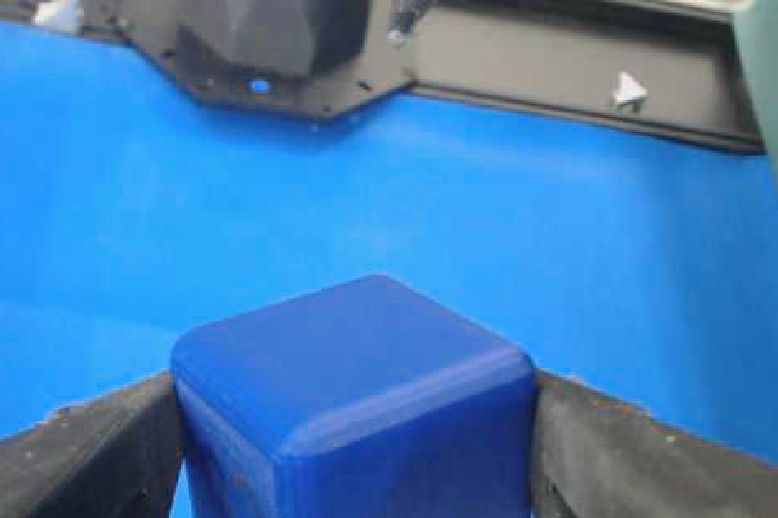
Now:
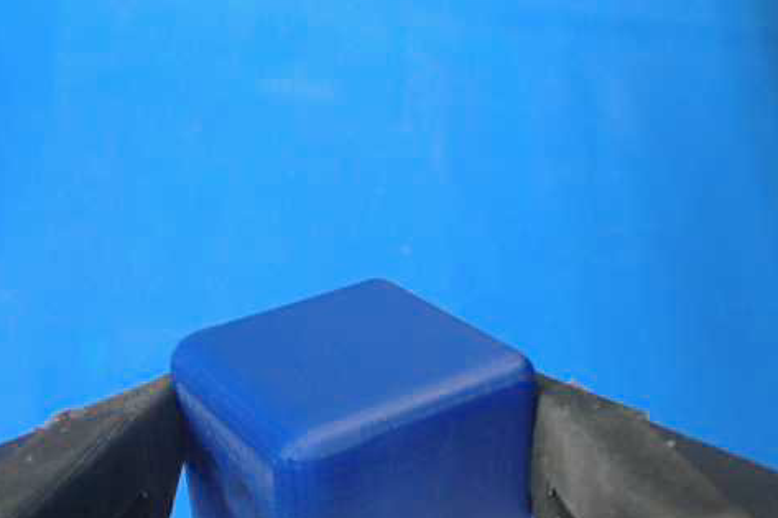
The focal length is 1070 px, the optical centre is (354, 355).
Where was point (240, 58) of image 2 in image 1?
hidden
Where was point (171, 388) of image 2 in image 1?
on the gripper
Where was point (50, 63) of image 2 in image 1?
hidden
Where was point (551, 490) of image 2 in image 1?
on the gripper
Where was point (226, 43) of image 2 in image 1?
hidden
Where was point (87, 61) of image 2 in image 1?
hidden
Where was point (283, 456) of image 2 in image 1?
moved
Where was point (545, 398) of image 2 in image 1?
on the gripper
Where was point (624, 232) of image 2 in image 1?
out of view
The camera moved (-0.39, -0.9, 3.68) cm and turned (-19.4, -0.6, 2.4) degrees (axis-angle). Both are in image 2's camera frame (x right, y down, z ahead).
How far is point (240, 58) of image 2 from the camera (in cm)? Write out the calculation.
In image 1: hidden, so can't triangulate
Depth by eye ~ 47.8 cm
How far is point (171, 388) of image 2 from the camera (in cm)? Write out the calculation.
In image 1: it moves with the camera, so can't triangulate
Depth by eye ~ 14.6 cm
